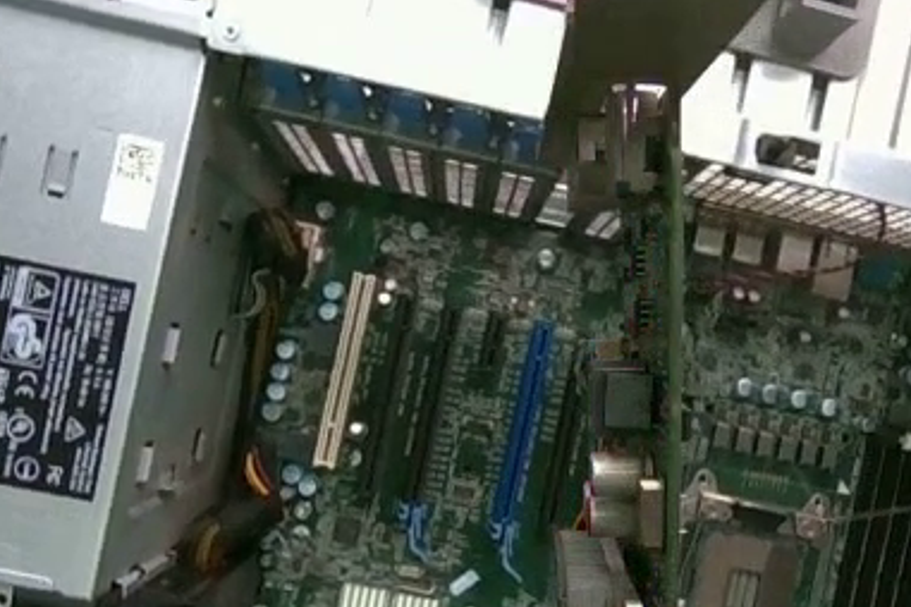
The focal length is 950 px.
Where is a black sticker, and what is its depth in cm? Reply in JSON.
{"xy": [25, 381], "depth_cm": 26.6}
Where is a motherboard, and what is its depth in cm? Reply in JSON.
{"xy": [422, 405], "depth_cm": 41.9}
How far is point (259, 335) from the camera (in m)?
0.397
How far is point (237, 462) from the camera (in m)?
0.402
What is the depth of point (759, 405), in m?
0.435
